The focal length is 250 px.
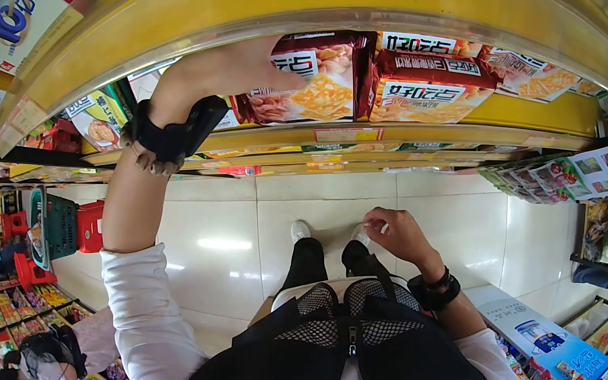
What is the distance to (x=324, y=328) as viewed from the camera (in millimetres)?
274

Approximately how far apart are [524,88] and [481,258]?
1382 mm

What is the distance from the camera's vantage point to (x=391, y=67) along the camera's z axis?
0.19 m

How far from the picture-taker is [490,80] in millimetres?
170

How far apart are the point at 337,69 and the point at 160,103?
0.17 meters

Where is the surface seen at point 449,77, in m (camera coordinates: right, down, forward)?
(0.129, -0.101, 0.176)

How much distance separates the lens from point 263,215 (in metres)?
1.39

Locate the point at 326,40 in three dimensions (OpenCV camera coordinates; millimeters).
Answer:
(19, -137, 197)

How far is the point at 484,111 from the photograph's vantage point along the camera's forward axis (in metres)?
0.28

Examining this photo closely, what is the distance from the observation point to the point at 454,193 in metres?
1.21

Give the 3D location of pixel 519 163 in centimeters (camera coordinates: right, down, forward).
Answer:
(64.1, -7.5, 52.6)

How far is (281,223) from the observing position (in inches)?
53.81

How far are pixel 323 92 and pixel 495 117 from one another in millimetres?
269

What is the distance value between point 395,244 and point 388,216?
4.7 centimetres

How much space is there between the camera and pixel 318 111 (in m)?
0.28

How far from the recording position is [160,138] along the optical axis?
17.0cm

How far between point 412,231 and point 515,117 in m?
0.26
